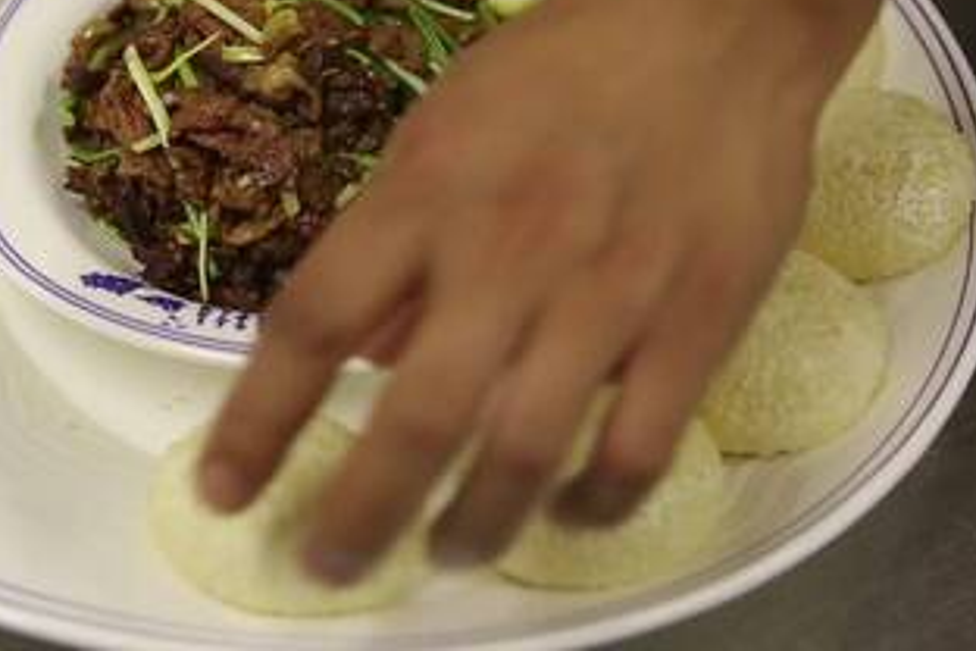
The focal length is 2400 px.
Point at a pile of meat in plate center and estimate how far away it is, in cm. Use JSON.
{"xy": [251, 107], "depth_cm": 63.3}
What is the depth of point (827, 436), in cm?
57.7
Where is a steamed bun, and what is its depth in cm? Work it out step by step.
Pixel: (270, 533)
Endpoints: (151, 499), (420, 580)
Apparent size = √((420 - 151)² + (580 - 499)²) = 281 px
Physical size ≈ 6.4 cm
Distance = focal length × physical size / apparent size = 2400 × 6.4 / 281 = 54.7 cm
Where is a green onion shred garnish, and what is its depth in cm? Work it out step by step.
Pixel: (148, 95)
Endpoints: (129, 45), (167, 145)
Apparent size = √((167 - 129)² + (145 - 45)²) = 107 px
Physical size ≈ 2.9 cm
Distance = focal length × physical size / apparent size = 2400 × 2.9 / 107 = 65.0 cm
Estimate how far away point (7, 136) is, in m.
0.646
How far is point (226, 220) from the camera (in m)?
0.622
